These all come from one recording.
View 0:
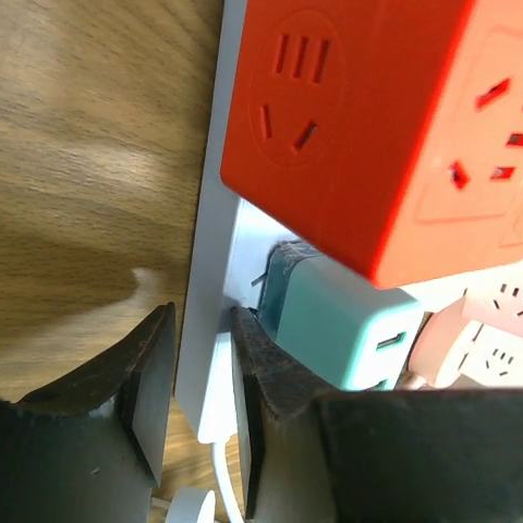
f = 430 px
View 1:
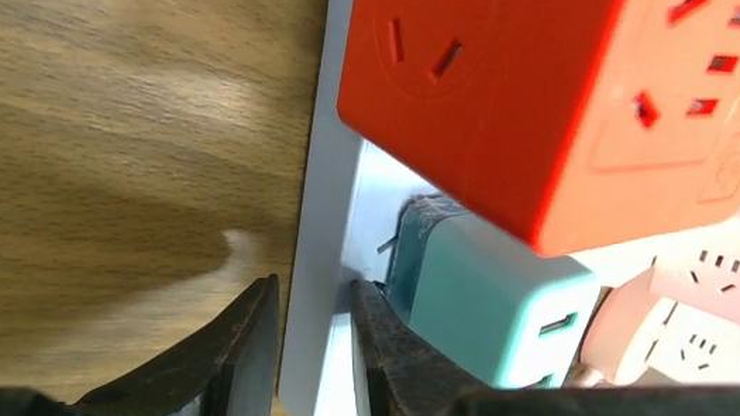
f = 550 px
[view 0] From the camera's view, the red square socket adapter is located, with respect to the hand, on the right.
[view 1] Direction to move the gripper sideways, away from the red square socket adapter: left.
